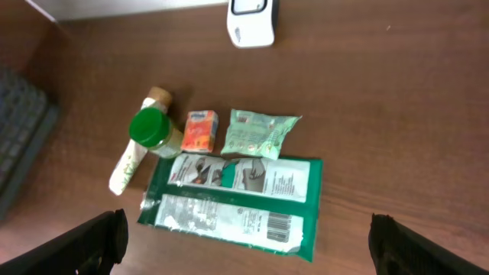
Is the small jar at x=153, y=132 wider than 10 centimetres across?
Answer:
no
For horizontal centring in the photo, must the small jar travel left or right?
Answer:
right
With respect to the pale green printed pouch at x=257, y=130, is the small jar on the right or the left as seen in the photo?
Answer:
left
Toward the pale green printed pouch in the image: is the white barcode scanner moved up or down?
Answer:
down
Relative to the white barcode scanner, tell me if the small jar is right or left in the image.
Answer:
left
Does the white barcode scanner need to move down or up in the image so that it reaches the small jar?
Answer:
down
